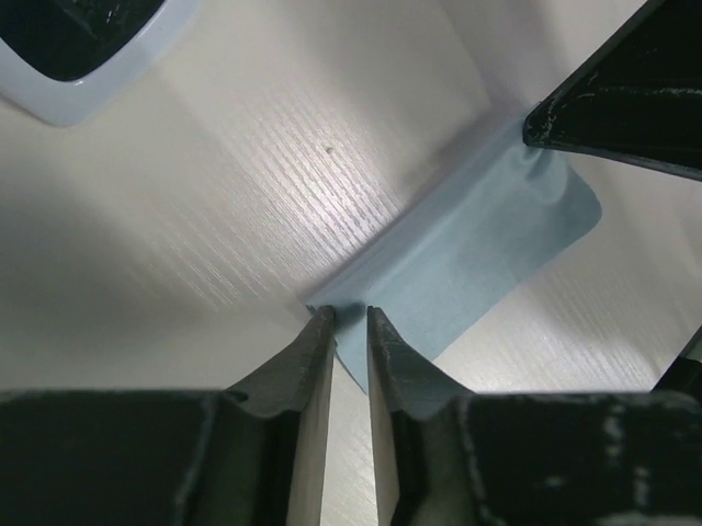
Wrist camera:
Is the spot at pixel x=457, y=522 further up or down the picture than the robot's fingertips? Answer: down
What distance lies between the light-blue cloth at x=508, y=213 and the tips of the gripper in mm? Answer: 93 millimetres
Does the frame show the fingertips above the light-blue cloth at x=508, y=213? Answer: no
